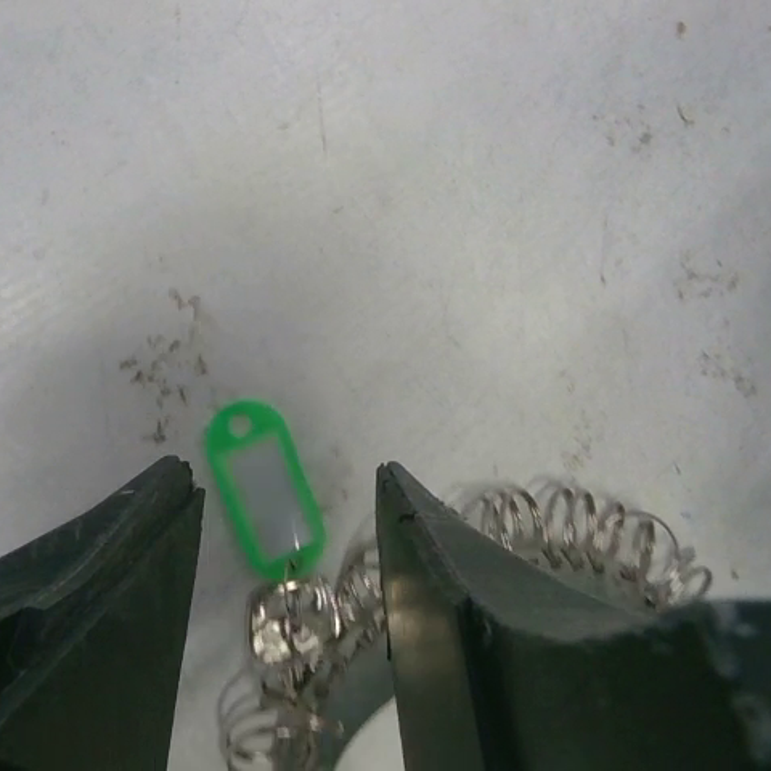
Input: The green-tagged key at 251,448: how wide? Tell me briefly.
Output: The estimated width of the green-tagged key at 251,448 is 22 mm.
